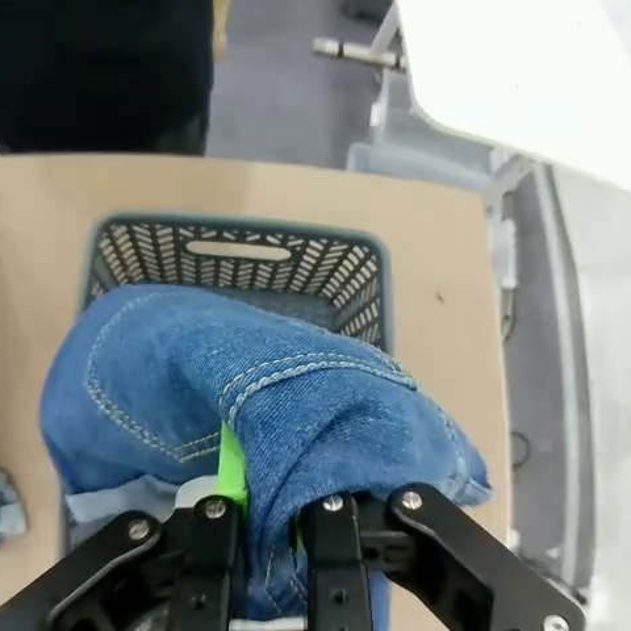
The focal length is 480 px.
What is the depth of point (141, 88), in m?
0.510
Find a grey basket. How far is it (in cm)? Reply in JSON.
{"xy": [317, 275], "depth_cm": 41.7}
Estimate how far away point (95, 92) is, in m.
0.491
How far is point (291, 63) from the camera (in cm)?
167.3
